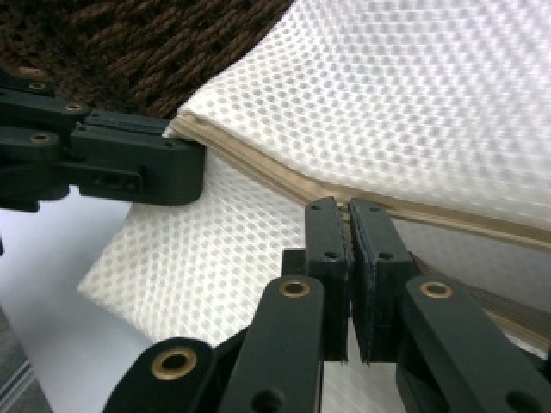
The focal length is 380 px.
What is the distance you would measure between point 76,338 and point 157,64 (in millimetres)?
136

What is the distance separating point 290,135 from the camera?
11.1cm

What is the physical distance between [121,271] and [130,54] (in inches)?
3.73

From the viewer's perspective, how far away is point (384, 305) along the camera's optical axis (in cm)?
7.2

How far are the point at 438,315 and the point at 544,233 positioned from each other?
2.16 inches

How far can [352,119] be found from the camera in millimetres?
104

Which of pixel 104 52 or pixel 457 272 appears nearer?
pixel 457 272

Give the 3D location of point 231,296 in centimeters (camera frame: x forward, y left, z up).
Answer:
(13.2, 1.5, -3.2)

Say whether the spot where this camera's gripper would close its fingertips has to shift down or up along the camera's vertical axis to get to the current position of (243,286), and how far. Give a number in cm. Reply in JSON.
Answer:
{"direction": "down", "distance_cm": 2.1}

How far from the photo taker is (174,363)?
0.057 m

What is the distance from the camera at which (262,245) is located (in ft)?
0.416

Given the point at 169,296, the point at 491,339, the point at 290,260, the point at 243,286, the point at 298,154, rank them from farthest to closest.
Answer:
the point at 169,296 > the point at 243,286 > the point at 298,154 > the point at 290,260 > the point at 491,339

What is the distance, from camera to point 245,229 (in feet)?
0.435

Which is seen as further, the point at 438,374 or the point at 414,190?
the point at 414,190

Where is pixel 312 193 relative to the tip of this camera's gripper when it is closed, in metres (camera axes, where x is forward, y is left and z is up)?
(-0.005, 0.008, 0.010)

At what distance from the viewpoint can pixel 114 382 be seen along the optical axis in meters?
0.161

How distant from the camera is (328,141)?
0.347 feet

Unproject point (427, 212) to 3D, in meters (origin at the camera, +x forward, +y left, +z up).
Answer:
(0.091, -0.038, -0.002)

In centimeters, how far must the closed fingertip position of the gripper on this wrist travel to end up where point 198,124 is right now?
6.1

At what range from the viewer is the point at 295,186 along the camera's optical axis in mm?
108

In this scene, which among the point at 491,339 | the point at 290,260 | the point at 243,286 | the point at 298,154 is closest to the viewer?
the point at 491,339

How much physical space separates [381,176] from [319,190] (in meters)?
0.019

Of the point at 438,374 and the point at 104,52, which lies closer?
the point at 438,374

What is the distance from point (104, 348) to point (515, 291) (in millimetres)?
168

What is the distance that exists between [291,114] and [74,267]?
0.573ft

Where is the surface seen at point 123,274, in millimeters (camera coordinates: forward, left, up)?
(169, 66, -30)

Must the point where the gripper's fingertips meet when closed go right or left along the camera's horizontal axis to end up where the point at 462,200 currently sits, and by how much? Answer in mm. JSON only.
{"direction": "right", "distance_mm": 32}
